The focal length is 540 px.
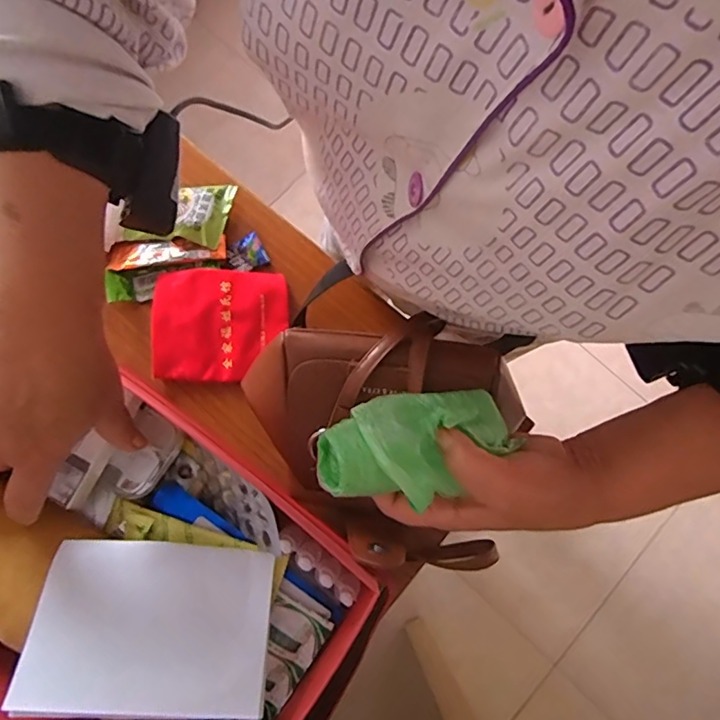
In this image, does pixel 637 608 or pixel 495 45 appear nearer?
pixel 495 45

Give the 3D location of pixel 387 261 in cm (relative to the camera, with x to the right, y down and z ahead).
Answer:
(1.7, -6.0, 33.1)

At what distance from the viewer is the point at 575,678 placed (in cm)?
113.7

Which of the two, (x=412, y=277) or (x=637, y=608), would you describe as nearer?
(x=412, y=277)

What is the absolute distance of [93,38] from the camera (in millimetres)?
263

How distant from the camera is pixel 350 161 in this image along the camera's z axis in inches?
12.06

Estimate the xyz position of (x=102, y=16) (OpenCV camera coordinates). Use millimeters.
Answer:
(-125, -167, 262)

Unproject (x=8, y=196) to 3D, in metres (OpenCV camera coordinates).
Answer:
(-0.177, -0.082, 0.269)

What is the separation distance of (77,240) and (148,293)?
0.663 ft

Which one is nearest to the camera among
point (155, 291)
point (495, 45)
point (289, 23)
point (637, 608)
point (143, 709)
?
point (495, 45)

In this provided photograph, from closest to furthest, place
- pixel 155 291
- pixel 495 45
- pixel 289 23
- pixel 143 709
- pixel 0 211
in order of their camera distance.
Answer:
pixel 495 45, pixel 289 23, pixel 0 211, pixel 143 709, pixel 155 291

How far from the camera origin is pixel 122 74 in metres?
0.279

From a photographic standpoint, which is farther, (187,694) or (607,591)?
(607,591)

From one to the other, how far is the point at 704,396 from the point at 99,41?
0.380 m

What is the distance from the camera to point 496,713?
1.105m

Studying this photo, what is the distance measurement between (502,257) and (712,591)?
4.261 feet

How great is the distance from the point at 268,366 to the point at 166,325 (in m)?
0.118

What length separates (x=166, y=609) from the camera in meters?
0.359

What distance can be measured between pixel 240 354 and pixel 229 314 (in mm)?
36

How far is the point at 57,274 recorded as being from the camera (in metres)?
0.287

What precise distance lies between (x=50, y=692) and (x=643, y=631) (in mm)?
1227

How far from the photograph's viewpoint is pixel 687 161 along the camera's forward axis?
16.9cm

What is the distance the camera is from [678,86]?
162 millimetres
